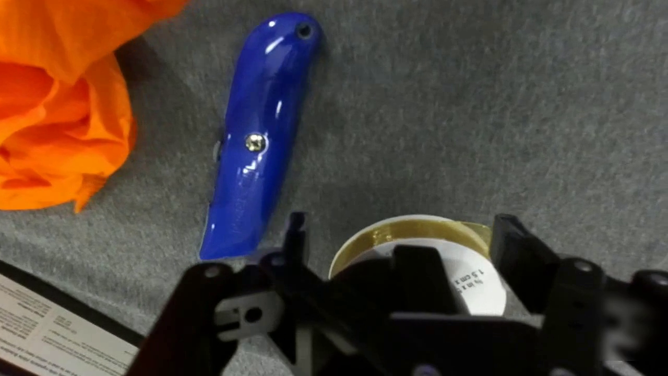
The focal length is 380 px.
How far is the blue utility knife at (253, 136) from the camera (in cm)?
17.4
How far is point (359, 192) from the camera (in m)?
0.208
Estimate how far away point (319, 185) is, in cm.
20.6
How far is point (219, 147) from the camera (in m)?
0.187
